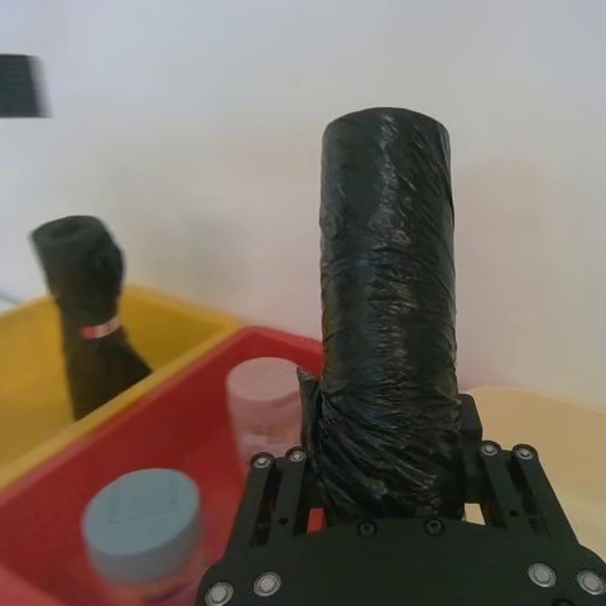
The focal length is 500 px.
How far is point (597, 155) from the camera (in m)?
0.278
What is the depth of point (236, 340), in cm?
39.6
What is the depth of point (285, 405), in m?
0.318
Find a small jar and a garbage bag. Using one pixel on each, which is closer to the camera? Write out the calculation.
Small jar: pixel (143, 518), depth ≈ 22.4 cm
Garbage bag: pixel (384, 428), depth ≈ 13.5 cm
Comparison: 13.5 < 22.4
Answer: garbage bag
